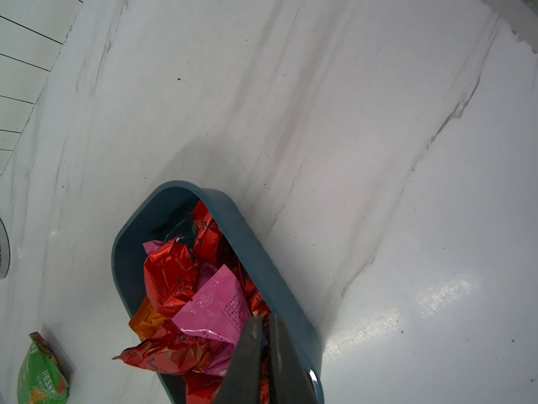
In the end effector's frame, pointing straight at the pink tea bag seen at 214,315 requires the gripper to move down.
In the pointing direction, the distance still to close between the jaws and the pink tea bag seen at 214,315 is 63 mm.
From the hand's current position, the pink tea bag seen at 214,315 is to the left.
